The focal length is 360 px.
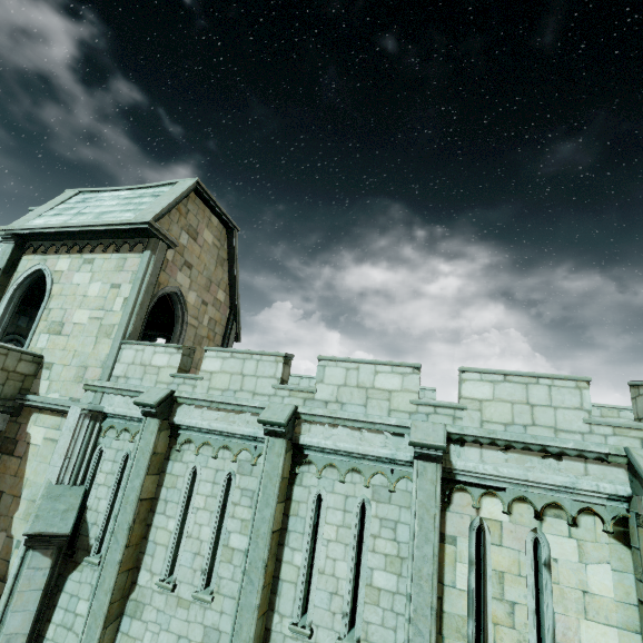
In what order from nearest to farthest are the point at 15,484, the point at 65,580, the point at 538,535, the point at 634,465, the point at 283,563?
the point at 634,465, the point at 538,535, the point at 283,563, the point at 65,580, the point at 15,484

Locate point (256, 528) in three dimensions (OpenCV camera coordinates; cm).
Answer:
(-135, 428, 735)

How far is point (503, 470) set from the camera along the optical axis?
682 cm

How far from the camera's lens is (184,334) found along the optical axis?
13.4m

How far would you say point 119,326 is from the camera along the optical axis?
1064cm

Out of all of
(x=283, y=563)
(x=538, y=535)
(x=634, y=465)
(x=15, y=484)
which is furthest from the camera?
(x=15, y=484)

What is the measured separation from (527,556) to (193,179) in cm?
1442

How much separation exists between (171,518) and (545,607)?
25.5ft

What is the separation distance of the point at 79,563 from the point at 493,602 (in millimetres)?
9309

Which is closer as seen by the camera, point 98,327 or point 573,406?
point 573,406

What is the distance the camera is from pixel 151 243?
11.5 m

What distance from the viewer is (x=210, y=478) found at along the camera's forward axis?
854 centimetres

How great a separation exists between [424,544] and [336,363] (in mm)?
3935

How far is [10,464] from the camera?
1003cm

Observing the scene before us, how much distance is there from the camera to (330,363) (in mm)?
8500

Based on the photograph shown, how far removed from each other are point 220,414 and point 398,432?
4321 mm

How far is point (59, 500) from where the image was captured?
347 inches

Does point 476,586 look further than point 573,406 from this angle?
Yes

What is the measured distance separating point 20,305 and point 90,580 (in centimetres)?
1292

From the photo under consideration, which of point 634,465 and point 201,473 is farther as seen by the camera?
point 201,473

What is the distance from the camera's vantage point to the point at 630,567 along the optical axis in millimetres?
6093

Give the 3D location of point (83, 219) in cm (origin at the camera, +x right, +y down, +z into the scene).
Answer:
(-823, -352, 1223)

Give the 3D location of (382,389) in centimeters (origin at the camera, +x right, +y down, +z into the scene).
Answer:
(135, 153, 798)
